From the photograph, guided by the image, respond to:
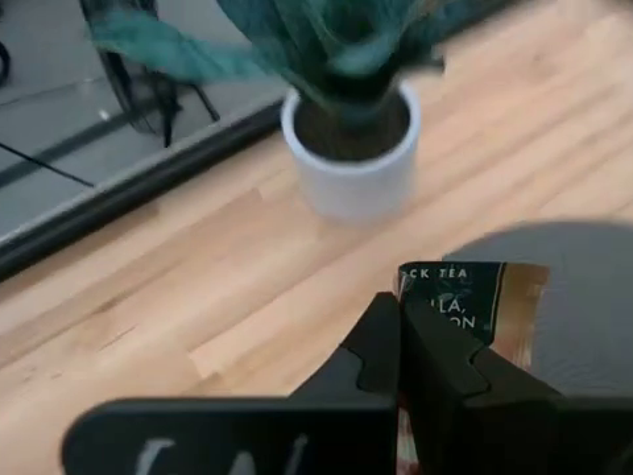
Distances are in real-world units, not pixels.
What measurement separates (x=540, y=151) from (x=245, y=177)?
248 mm

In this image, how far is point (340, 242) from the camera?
1.089ft

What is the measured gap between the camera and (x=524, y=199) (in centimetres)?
32.4

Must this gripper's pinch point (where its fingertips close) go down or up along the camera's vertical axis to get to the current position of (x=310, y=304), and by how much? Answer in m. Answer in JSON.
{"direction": "down", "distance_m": 0.029}

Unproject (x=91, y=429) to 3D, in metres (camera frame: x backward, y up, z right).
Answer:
(-0.036, -0.016, -0.018)

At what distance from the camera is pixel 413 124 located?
0.916 feet

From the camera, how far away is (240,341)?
31.1 centimetres

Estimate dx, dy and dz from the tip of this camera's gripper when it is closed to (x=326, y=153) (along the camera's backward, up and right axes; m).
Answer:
(-0.178, 0.076, -0.014)

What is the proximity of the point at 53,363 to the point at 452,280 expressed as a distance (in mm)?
323

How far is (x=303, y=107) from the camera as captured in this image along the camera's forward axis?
30.1 centimetres

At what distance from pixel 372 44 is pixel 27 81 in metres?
1.934

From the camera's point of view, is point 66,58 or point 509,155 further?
point 66,58

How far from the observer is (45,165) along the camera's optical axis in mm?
1517

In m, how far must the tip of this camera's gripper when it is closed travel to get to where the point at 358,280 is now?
0.210

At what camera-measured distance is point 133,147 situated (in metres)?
1.492

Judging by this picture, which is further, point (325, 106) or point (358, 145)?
point (358, 145)

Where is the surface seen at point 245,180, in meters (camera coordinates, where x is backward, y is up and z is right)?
(-0.368, 0.048, -0.058)

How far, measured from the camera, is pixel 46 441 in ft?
0.994

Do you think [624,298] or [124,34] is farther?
[624,298]

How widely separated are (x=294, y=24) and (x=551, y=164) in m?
0.241

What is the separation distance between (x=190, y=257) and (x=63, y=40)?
1842 mm

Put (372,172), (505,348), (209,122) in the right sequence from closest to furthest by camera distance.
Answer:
(505,348) → (372,172) → (209,122)

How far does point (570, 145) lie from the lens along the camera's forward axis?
0.338 m

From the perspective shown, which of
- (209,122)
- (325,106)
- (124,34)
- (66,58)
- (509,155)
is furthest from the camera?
(66,58)

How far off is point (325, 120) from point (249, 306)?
144 millimetres

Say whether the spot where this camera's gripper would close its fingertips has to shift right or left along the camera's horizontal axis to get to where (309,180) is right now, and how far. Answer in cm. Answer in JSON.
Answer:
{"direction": "left", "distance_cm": 2.6}

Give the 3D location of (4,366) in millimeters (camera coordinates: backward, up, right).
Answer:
(-329, -93, -224)
